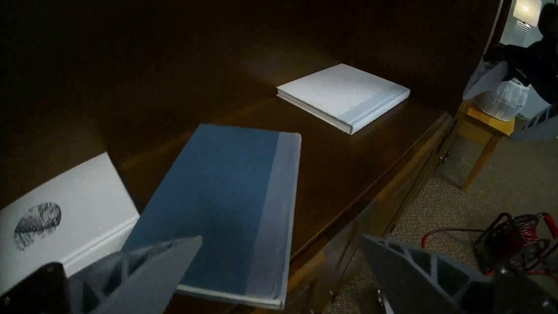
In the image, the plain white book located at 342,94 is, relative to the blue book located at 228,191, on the right.
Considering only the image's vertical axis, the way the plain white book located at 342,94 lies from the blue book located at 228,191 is up.
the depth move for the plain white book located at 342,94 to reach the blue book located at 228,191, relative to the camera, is closer
